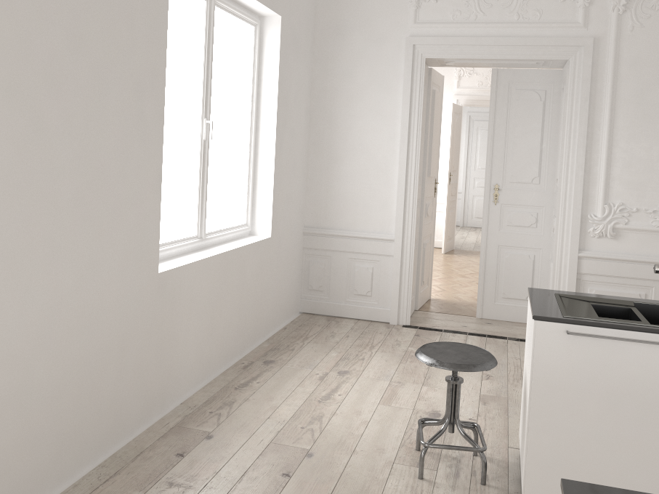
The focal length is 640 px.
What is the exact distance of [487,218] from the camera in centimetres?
616

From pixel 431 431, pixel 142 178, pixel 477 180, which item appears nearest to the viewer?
pixel 142 178

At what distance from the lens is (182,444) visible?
341 centimetres

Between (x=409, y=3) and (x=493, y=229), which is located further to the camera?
(x=493, y=229)

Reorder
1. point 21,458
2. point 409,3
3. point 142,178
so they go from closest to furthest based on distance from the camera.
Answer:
point 21,458 < point 142,178 < point 409,3

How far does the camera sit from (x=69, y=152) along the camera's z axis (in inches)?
107

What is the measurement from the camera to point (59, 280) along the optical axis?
9.08ft

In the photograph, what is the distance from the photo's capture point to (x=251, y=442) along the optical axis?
3475mm

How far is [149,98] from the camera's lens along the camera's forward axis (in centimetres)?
327

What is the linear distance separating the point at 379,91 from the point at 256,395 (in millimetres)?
2974

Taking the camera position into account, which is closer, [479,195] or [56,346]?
[56,346]

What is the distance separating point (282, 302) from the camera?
566 cm

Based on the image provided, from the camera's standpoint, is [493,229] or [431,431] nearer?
[431,431]

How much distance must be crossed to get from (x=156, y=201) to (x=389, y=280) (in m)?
2.92

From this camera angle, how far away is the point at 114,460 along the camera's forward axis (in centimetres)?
321

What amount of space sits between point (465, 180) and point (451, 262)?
17.7ft

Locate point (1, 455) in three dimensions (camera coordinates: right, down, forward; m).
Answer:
(-1.26, 0.79, 2.56)

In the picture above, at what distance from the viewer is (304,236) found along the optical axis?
19.9 feet

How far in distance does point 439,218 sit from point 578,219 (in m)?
5.54

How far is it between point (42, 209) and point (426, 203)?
4.43 meters

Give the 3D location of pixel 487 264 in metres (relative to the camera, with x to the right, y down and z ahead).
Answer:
(1.52, 0.17, 6.23)

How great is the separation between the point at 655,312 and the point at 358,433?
166cm

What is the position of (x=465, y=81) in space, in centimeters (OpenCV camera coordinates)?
(227, -276, 1051)
